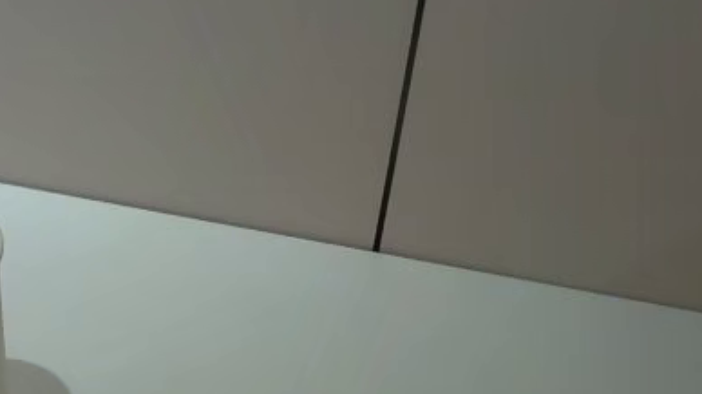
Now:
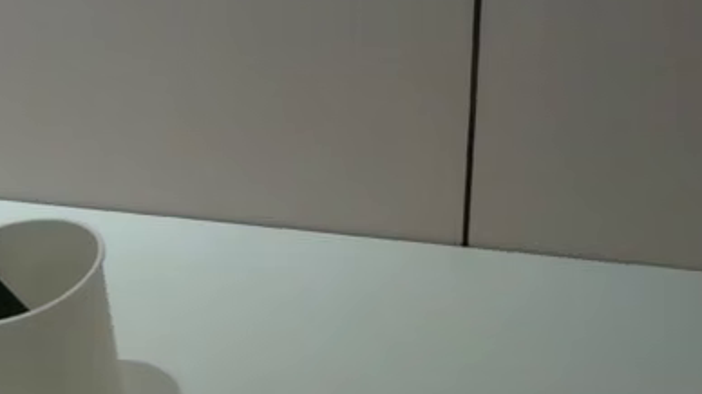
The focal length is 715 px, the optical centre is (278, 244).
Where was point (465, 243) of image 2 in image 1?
[377, 248]
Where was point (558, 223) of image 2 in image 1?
[471, 234]
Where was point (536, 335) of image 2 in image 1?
[449, 348]
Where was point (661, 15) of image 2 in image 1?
[595, 38]
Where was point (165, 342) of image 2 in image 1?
[57, 341]
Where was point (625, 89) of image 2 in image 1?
[552, 108]
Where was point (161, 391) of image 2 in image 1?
out of view
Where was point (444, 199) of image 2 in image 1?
[360, 202]
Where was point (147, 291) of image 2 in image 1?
[36, 282]
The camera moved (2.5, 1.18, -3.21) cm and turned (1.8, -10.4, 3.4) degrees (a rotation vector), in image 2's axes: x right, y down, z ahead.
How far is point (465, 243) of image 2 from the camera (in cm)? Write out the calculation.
Match in image 1: (377, 248)
Lens distortion: small
Corrected for the turn = (377, 248) rotated by (-1.8, 10.4, -3.4) degrees = (515, 261)
Parallax in x = 515 - 465 = 50 px
Pixels from centre = 515 - 278 = 237 px
Depth = (focal length × move right - pixels from centre × move ahead) / parallax = (715 × 2.5 - 237 × (-3.21)) / 50 = (1787.5 - (-760.77)) / 50 = 2548.27 / 50 = 51.0 cm
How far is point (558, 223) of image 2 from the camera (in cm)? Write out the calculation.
Match in image 1: (471, 234)
Lens distortion: small
Corrected for the turn = (471, 234) rotated by (-1.8, 10.4, -3.4) degrees = (619, 240)
Parallax in x = 619 - 558 = 61 px
Pixels from centre = 619 - 278 = 341 px
Depth = (focal length × move right - pixels from centre × move ahead) / parallax = (715 × 2.5 - 341 × (-3.21)) / 61 = (1787.5 - (-1094.61)) / 61 = 2882.11 / 61 = 47.2 cm
